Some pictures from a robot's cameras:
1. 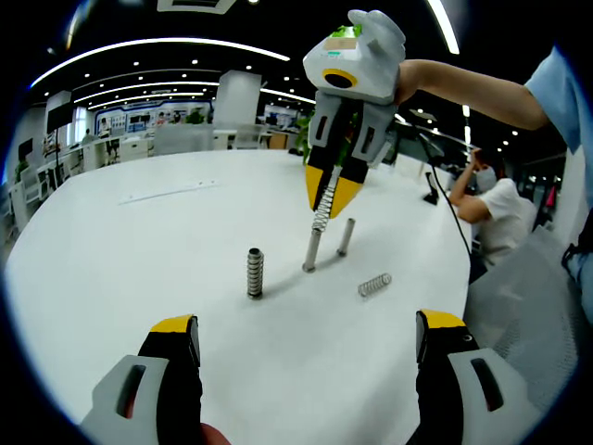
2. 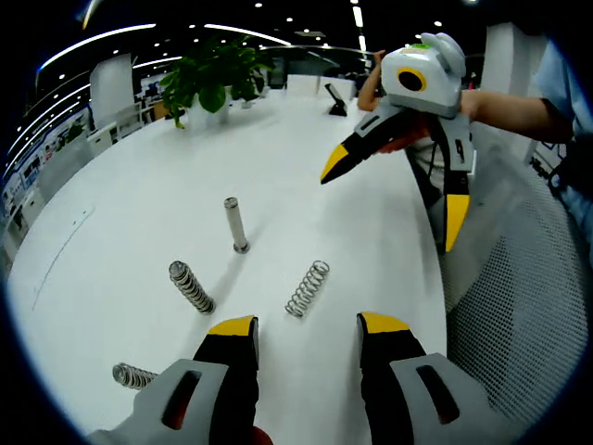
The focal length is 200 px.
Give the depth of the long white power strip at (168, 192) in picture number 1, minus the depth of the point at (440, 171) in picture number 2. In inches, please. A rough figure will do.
-14 inches
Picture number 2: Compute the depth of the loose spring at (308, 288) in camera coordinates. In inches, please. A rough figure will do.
6 inches
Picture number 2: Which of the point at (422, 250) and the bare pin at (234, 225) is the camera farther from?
The point at (422, 250)
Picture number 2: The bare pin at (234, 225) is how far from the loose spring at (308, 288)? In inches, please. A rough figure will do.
3 inches
